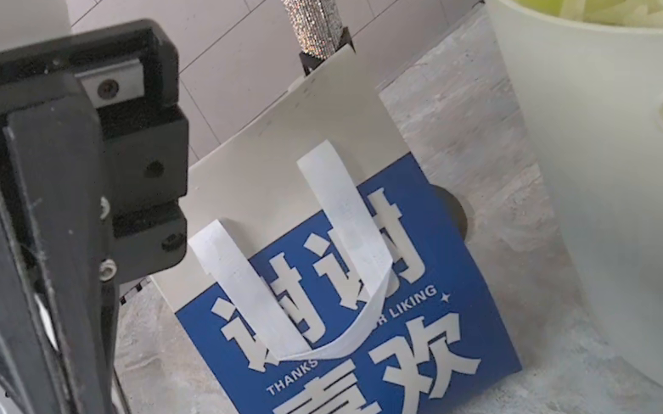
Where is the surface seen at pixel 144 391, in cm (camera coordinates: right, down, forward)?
(-21.8, 20.4, 63.4)

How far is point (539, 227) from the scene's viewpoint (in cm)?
61.3

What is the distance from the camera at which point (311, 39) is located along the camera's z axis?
0.508m

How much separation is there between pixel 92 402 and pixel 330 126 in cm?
31.8

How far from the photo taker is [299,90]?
397mm

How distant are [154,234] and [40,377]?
2.99 inches

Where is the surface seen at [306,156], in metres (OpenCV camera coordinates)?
(-0.021, -0.031, 0.406)

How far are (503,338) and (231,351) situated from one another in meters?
0.203

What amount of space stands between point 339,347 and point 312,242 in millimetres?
73

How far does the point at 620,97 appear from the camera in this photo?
29.5 cm

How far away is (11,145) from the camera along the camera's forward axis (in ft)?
0.399

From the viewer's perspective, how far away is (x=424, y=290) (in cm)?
44.3

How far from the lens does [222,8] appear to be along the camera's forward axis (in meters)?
0.733

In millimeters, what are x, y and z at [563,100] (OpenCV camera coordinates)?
(102, -46, 321)

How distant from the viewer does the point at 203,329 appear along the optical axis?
15.97 inches

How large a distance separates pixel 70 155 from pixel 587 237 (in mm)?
343

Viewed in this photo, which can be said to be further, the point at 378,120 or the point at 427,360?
the point at 427,360

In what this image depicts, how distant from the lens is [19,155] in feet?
0.395

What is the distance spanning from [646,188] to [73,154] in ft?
0.941
